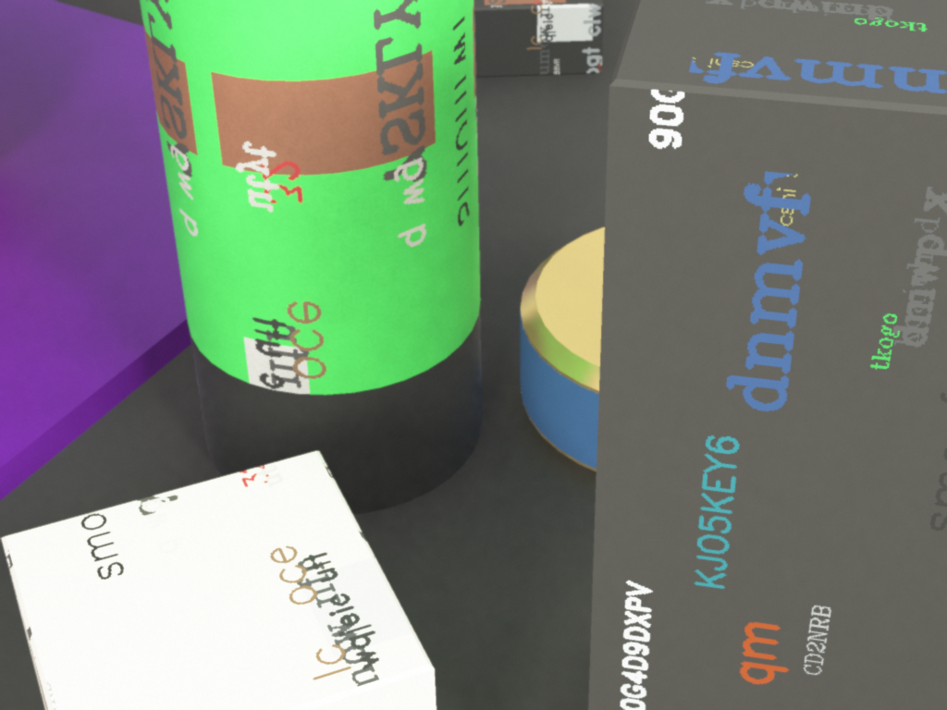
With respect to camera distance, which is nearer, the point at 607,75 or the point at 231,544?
the point at 231,544

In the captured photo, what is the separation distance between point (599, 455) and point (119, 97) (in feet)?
1.19

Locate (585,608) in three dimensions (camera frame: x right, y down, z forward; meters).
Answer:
(0.027, 0.061, 0.408)

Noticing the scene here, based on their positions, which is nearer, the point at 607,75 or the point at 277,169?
the point at 277,169

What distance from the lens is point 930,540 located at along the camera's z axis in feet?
0.92

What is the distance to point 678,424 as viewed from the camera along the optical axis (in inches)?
10.89

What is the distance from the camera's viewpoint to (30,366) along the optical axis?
473 mm

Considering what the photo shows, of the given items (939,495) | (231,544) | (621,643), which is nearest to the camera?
(939,495)

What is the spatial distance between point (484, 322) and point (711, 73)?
0.862 feet

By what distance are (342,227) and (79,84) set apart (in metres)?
0.26

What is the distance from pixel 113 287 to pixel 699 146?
11.59 inches

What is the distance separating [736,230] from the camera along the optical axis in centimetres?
25.2

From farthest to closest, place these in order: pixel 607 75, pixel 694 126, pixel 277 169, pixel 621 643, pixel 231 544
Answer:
pixel 607 75, pixel 277 169, pixel 231 544, pixel 621 643, pixel 694 126

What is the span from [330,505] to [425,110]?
0.09 m

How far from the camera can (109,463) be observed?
0.45 metres

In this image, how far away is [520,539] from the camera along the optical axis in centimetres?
42.8

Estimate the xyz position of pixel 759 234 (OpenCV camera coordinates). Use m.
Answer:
(0.043, -0.018, 0.252)

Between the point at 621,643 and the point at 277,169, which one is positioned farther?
the point at 277,169

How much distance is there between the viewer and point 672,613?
0.30 metres

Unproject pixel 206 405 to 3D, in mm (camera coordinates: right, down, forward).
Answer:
(-69, 13, 440)

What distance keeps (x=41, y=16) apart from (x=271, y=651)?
1.325ft

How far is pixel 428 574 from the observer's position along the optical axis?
16.47 inches

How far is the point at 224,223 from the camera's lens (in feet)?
1.27
